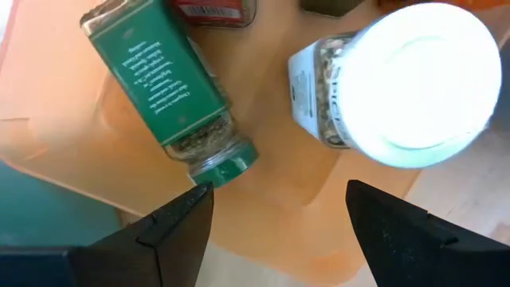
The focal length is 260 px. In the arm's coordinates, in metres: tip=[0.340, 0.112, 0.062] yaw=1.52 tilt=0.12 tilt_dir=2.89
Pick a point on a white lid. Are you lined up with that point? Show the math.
White lid: pixel (414, 80)
Going straight down, the gripper lands at: (269, 148)
Offset right in the image ≈ 0.033 m
Offset up in the image ≈ 0.046 m
Image right, in the arm's axes = (cos(yaw), sin(yaw)) = (cos(1.52), sin(1.52)) = (0.051, 0.999)
Image up, in the arm's axes = (-sin(yaw), cos(yaw)) = (-0.999, 0.051)
Move = offset right · image right + offset up · image up = 0.033 · (0.051, 0.999) + 0.046 · (-0.999, 0.051) = (-0.044, 0.035) m
Target = tip + move = (0.340, 0.112) + (-0.044, 0.035) = (0.296, 0.147) m
Distance to move = √((-0.044)² + 0.035²) = 0.056 m
Lined up (within 0.02 m)? 0.056 ≥ 0.02, so no
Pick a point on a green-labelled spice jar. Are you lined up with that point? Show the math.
Green-labelled spice jar: pixel (172, 100)
Going straight down, the gripper lands at: (269, 148)
Offset right in the image ≈ -0.054 m
Offset up in the image ≈ 0.036 m
Image right, in the arm's axes = (cos(yaw), sin(yaw)) = (cos(1.52), sin(1.52)) = (0.051, 0.999)
Image up, in the arm's axes = (-sin(yaw), cos(yaw)) = (-0.999, 0.051)
Move = offset right · image right + offset up · image up = -0.054 · (0.051, 0.999) + 0.036 · (-0.999, 0.051) = (-0.039, -0.052) m
Target = tip + move = (0.340, 0.112) + (-0.039, -0.052) = (0.301, 0.060) m
Distance to move = √((-0.039)² + (-0.052)²) = 0.065 m
Lined up (within 0.02 m)? 0.065 ≥ 0.02, so no
